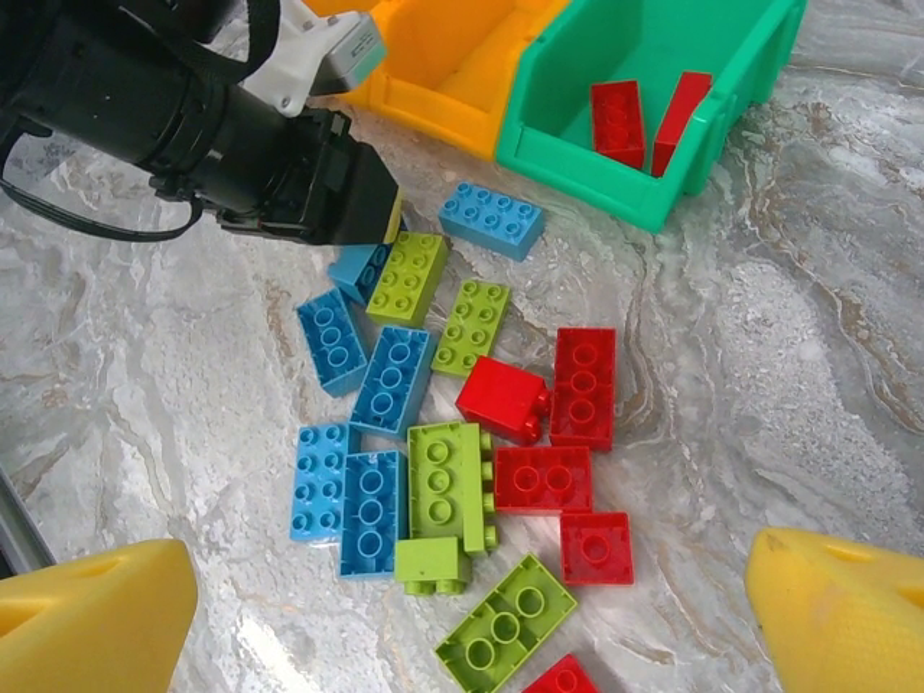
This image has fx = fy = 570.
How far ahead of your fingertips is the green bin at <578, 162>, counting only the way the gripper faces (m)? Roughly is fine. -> About 0.28 m
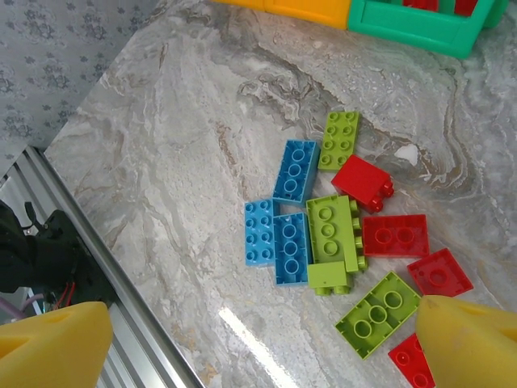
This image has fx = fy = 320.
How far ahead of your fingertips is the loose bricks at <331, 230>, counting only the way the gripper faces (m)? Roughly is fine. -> About 0.18 m
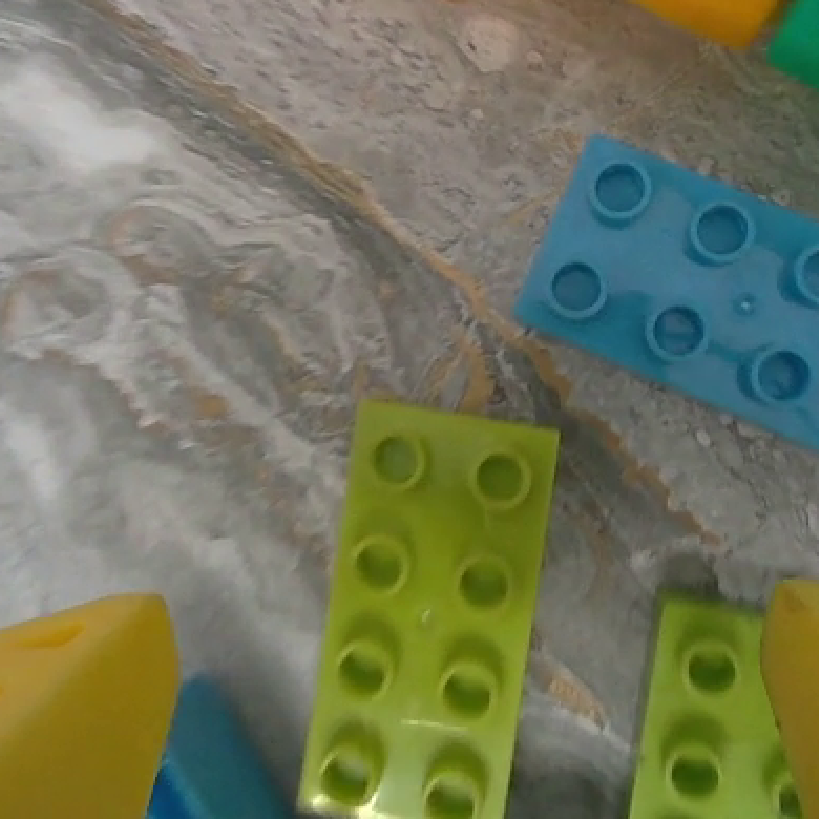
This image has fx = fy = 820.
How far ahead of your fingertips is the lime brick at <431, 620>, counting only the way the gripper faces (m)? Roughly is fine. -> About 0.02 m
